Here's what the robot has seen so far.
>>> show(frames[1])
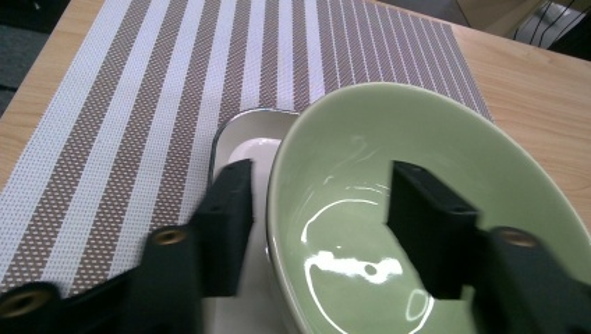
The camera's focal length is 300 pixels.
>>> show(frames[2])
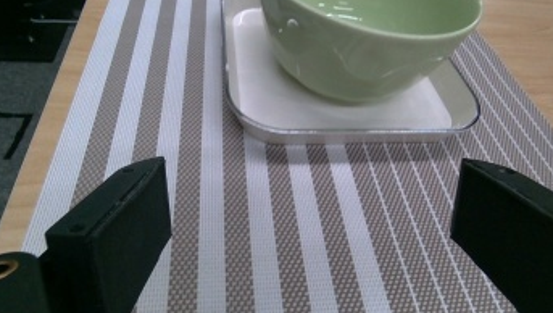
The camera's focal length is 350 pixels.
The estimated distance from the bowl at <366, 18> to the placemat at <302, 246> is 18 centimetres.
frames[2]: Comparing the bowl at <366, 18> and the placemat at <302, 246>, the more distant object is the bowl.
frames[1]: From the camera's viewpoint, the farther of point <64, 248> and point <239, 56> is point <239, 56>.
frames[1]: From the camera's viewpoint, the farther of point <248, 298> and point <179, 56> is point <179, 56>.
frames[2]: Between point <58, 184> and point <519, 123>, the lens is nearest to point <58, 184>.
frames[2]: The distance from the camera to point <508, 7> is 34 centimetres.
